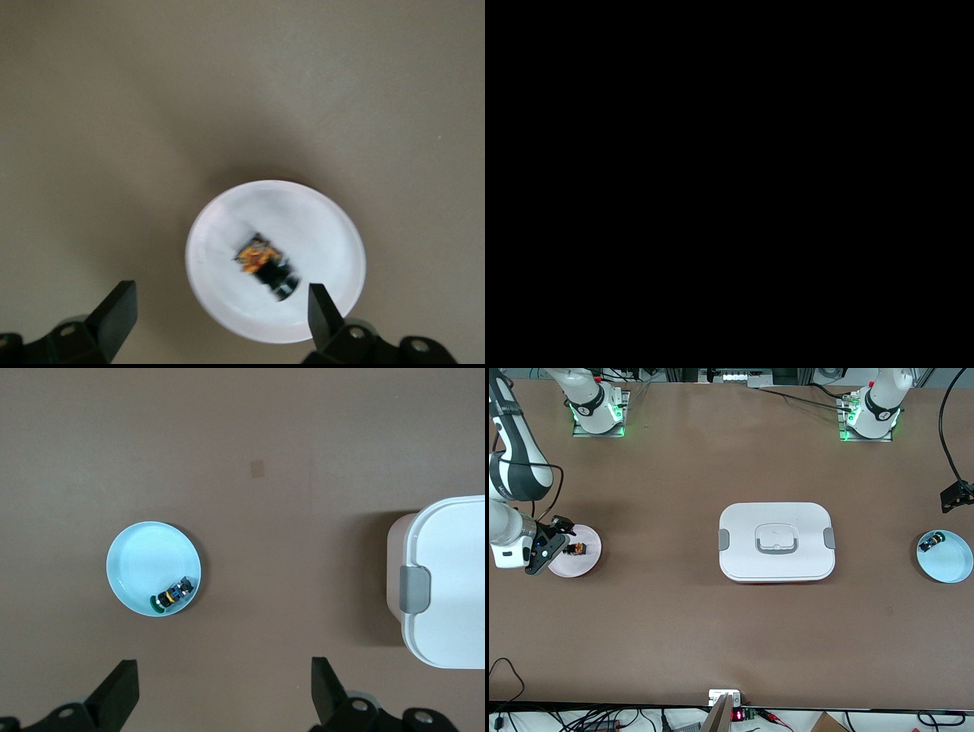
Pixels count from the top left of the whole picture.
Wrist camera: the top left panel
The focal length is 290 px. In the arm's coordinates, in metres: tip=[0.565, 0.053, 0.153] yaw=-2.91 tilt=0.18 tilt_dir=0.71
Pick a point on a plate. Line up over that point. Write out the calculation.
Plate: pixel (317, 227)
Spot straight below the gripper: (255, 211)
Error right in the picture ≈ 0.065 m
Error up in the picture ≈ -0.015 m
Picture right, in the arm's axes = (cos(yaw), sin(yaw)) = (cos(-2.91), sin(-2.91)) = (-0.973, -0.230)
Picture up, in the arm's axes = (-sin(yaw), cos(yaw)) = (0.230, -0.973)
Move = error right × picture right + error up × picture up = 0.065 × (-0.973, -0.230) + (-0.015) × (0.230, -0.973) = (-0.067, 0.000) m
New position = tip + move = (0.565, 0.053) + (-0.067, 0.000) = (0.498, 0.053) m
Length of the move = √((-0.067)² + 0.000²) = 0.067 m
Lined up to begin with (within 0.02 m)? 0.067 ≥ 0.02, so no
